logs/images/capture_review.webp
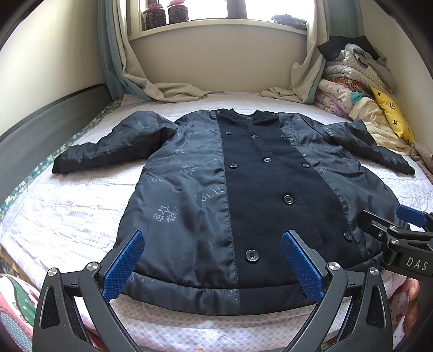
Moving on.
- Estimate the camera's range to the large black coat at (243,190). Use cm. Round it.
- 24 centimeters
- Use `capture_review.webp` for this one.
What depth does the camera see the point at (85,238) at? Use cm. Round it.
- 20 centimeters
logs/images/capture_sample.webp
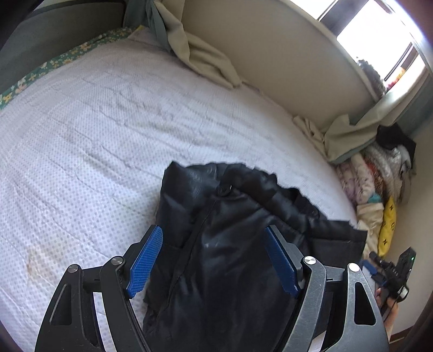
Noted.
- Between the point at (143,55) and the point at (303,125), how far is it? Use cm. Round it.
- 81 centimeters
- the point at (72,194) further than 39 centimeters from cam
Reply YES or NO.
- NO
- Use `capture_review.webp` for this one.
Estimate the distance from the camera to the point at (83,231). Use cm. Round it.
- 21 centimeters
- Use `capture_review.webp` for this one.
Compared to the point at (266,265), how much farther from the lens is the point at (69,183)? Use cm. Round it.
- 17 centimeters
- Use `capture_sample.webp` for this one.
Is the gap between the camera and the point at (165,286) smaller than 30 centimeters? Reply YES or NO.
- YES
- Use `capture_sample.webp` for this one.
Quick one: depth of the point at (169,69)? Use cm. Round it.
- 45 centimeters
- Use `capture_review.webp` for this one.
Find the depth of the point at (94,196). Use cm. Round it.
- 28 centimeters
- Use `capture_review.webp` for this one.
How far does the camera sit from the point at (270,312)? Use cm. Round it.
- 12 centimeters
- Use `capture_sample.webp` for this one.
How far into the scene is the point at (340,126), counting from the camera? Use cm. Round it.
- 68 centimeters
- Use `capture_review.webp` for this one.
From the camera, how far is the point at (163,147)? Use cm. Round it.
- 32 centimeters
